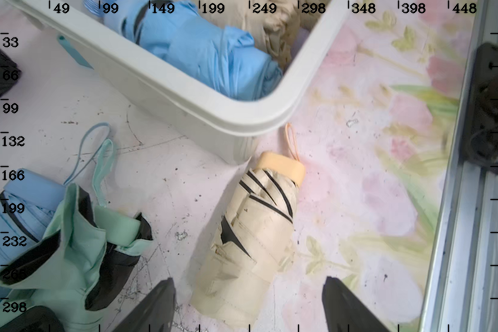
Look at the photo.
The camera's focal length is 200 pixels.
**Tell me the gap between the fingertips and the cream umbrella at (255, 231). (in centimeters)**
roughly 9 cm

